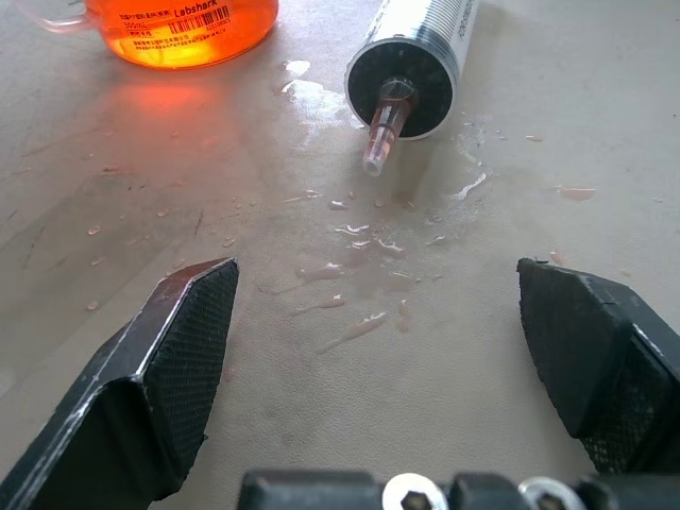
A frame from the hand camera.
the red liquid at column 182, row 27 depth value	16 cm.
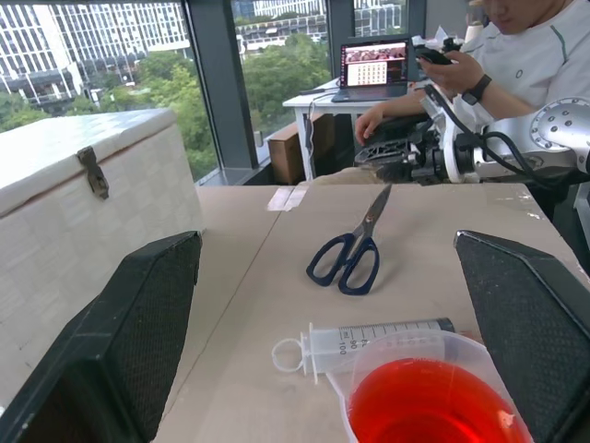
the surface at column 418, row 358 depth value	23 cm.
